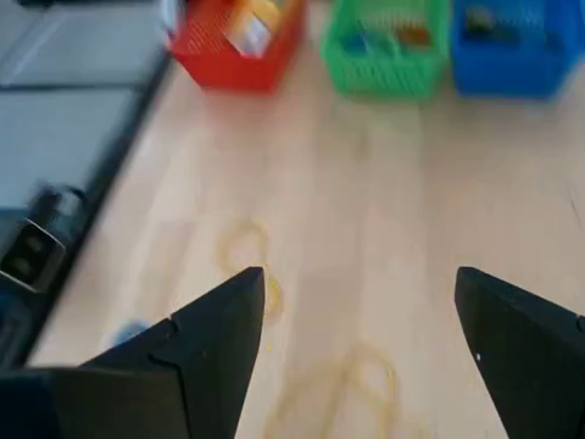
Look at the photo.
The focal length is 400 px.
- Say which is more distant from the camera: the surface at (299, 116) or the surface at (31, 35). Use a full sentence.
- Out of the surface at (299, 116) and the surface at (31, 35), the one further from the camera is the surface at (31, 35).
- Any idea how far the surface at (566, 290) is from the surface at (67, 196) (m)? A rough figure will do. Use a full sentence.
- The direct distance between the surface at (566, 290) and the surface at (67, 196) works out to 0.41 m.
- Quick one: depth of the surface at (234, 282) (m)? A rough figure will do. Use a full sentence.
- The distance from the camera to the surface at (234, 282) is 0.09 m.
